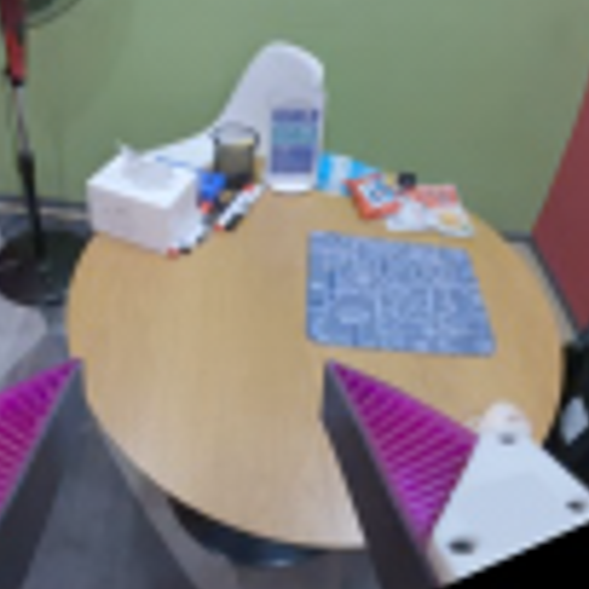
more distant of the point at (528, 170) / the white box at (147, 193) = The point at (528, 170)
deeper object, the blue patterned sheet at (395, 285) vs the round wooden table at (239, 349) = The blue patterned sheet
Euclidean distance the white box at (147, 193) to the blue patterned sheet at (395, 285) = 0.419 meters
nearest pick (the point at (251, 83), the point at (129, 314)) = The point at (129, 314)
range to the point at (332, 95) = 1.653 meters
point-to-point distance the point at (129, 314)–the point at (228, 66) = 1.156 meters
